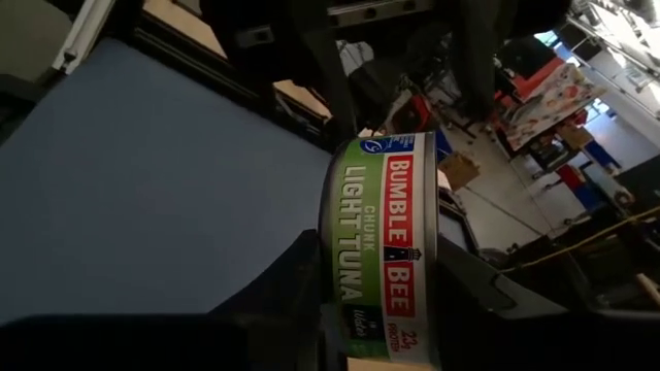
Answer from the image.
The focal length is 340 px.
1. Need depth of the green label at (382, 247) from the camera. In millimeters, please.
That's 85 mm.
2. Need depth of the surface at (551, 162) from the camera. In millimeters, please.
That's 4889 mm.
3. Need depth of the surface at (251, 32) from the camera. In millimeters, please.
That's 181 mm.
4. Need depth of the surface at (67, 259) from the camera. In millimeters, please.
That's 252 mm.
5. Need depth of the surface at (357, 179) from the camera. In millimeters, please.
That's 92 mm.
6. Need depth of the surface at (627, 235) from the camera. In millimeters, please.
That's 2415 mm.
7. Looking at this photo, is the surface at (32, 60) farther from the camera than the surface at (299, 117)?
no
8. How far does the surface at (32, 60) sit from the green label at (382, 247), in millimeters?
Approximately 432 mm.
